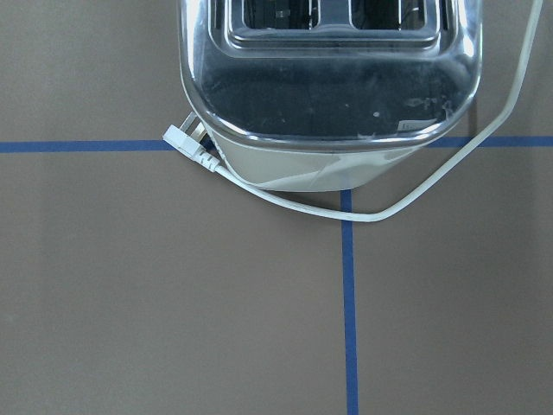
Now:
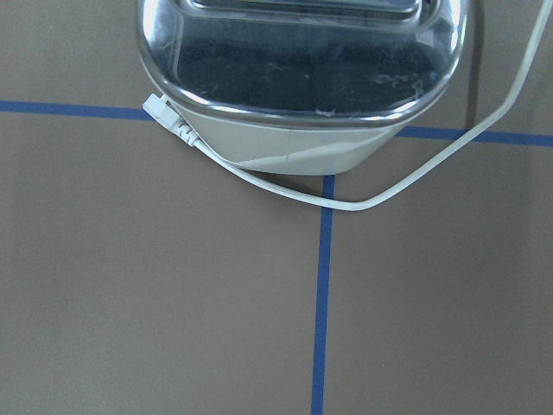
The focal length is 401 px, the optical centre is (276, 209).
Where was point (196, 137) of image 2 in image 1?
[217, 164]
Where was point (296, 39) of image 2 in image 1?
[334, 72]
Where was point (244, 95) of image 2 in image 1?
[290, 126]
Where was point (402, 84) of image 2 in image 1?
[433, 105]
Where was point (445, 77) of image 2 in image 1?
[469, 96]
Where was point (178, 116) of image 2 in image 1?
[200, 145]
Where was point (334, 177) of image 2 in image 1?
[351, 191]
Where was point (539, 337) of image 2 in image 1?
out of view
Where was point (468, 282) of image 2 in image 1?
[486, 280]
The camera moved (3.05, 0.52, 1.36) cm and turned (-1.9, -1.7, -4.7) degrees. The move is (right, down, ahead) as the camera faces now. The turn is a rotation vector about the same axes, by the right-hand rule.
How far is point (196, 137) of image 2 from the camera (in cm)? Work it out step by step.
Match in image 1: (217, 164)
Lens distortion: small
With the camera's turn undone = (217, 164) rotated by (1.9, 1.7, 4.7) degrees = (233, 146)
Shift in x = 233 - 196 = 37 px
Pixels from centre = 233 - 276 = -43 px
Depth = (focal length · move right - pixels from centre · move ahead) / shift = (401 · 3.05 - (-43) · 1.36) / 37 = (1223.05 - (-58.48)) / 37 = 1281.53 / 37 = 34.6 cm
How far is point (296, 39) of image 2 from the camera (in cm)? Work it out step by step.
Match in image 1: (334, 72)
Lens distortion: small
With the camera's turn undone = (334, 72) rotated by (1.9, 1.7, 4.7) degrees = (359, 62)
Shift in x = 359 - 296 = 63 px
Pixels from centre = 359 - 276 = 83 px
Depth = (focal length · move right - pixels from centre · move ahead) / shift = (401 · 3.05 - 83 · 1.36) / 63 = (1223.05 - 112.88) / 63 = 1110.17 / 63 = 17.6 cm
